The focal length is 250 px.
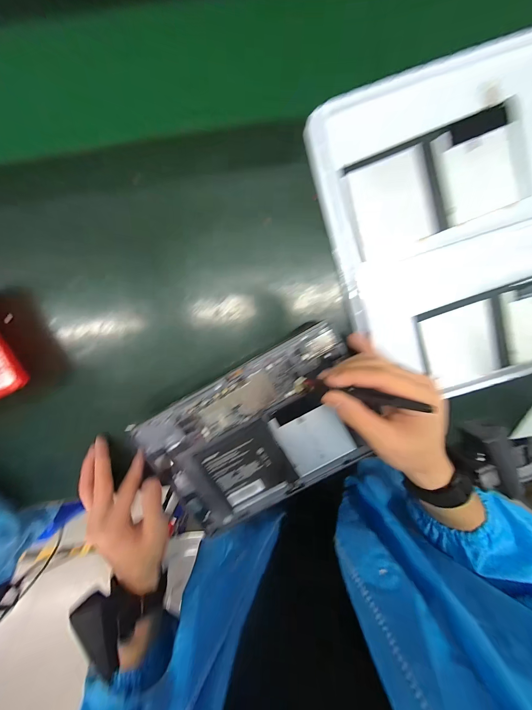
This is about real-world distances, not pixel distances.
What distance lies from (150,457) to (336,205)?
1.136 ft

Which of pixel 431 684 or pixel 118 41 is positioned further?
pixel 118 41

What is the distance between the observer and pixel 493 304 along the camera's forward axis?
278mm

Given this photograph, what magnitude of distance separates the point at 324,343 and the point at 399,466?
5.29 inches

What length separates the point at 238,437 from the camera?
29.7cm

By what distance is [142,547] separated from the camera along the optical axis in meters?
0.274

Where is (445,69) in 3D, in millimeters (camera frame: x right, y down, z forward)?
(164, -260, 230)

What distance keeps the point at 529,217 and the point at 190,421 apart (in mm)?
419

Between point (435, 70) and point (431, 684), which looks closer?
point (431, 684)

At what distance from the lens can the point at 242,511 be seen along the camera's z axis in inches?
12.37

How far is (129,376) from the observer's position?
294mm

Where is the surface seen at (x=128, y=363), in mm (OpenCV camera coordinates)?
(-155, 10, 288)

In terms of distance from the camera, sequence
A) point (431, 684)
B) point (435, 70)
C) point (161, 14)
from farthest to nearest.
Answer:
1. point (161, 14)
2. point (435, 70)
3. point (431, 684)

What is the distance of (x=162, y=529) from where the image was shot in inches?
11.53

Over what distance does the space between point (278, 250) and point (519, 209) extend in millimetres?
396

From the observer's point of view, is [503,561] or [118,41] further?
[118,41]

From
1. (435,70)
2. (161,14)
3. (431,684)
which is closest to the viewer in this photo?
(431,684)

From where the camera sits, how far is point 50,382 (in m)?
0.368

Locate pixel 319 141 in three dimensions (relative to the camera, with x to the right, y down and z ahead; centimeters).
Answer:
(5.2, -20.6, 24.5)

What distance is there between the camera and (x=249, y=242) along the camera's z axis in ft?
1.798

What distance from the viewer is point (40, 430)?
1.192 feet

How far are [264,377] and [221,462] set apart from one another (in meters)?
0.116

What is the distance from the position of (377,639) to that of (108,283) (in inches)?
20.36
